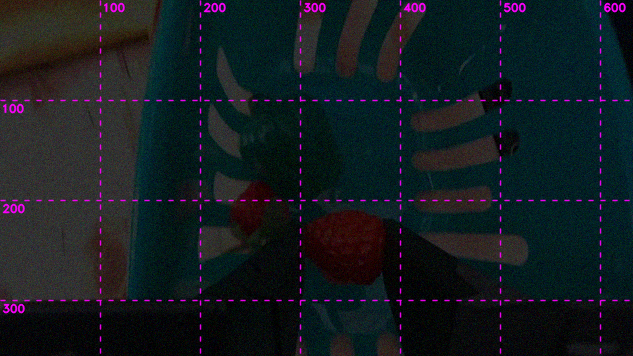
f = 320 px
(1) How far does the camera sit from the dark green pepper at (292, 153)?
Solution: Roughly 16.2cm.
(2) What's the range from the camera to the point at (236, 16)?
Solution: Roughly 15.0cm.
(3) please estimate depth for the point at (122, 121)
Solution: Roughly 18.6cm.
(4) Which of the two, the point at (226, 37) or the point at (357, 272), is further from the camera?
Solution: The point at (226, 37).
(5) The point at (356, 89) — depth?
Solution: Roughly 20.9cm.
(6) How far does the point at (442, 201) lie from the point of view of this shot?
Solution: Roughly 19.6cm.
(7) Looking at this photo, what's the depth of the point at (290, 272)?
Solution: Roughly 7.1cm.
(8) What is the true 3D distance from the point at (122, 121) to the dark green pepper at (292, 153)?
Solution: Roughly 10.6cm.
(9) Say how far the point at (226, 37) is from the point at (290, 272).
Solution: Roughly 12.2cm.
